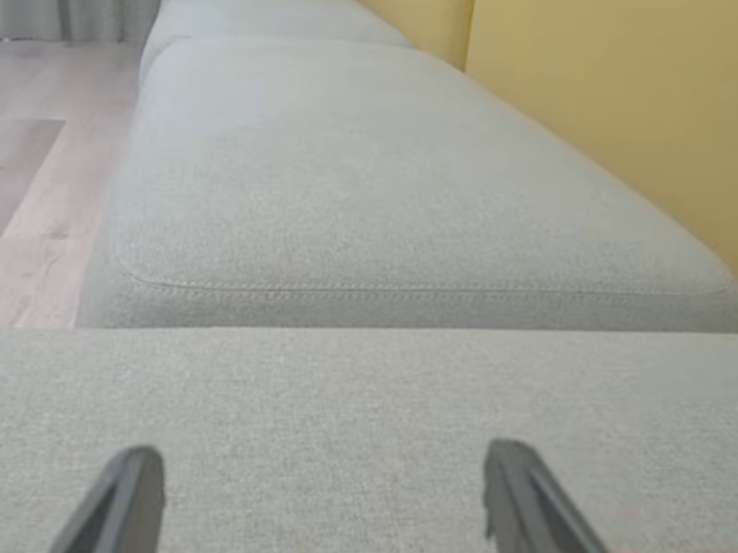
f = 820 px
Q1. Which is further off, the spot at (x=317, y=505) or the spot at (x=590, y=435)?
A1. spot at (x=590, y=435)

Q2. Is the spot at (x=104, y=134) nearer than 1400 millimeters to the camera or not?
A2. No

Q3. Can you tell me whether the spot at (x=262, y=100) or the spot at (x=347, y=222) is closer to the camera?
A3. spot at (x=347, y=222)

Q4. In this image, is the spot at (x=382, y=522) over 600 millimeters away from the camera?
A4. No

